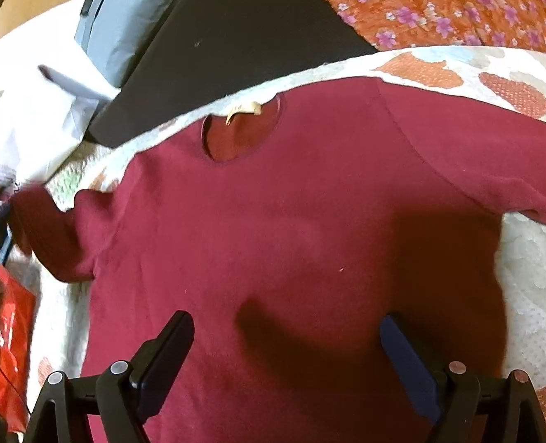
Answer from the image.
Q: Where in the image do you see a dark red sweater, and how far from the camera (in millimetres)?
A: (280, 221), 176 millimetres
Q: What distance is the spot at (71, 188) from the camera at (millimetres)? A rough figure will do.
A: about 498 millimetres
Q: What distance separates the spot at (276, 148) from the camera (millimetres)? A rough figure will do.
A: about 222 millimetres
